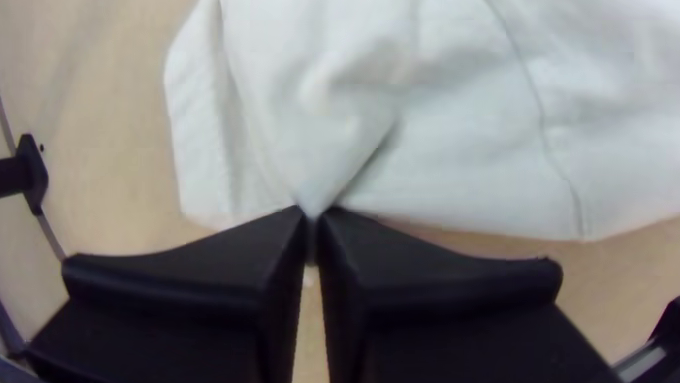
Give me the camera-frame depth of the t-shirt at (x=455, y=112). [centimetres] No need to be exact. 10 centimetres
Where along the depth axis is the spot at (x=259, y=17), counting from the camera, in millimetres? 100 millimetres
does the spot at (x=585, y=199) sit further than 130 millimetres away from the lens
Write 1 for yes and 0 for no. 0
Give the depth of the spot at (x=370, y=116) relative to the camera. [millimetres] 101 millimetres
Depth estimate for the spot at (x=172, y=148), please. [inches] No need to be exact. 5 inches
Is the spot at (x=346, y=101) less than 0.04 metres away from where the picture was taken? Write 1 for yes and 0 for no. 0
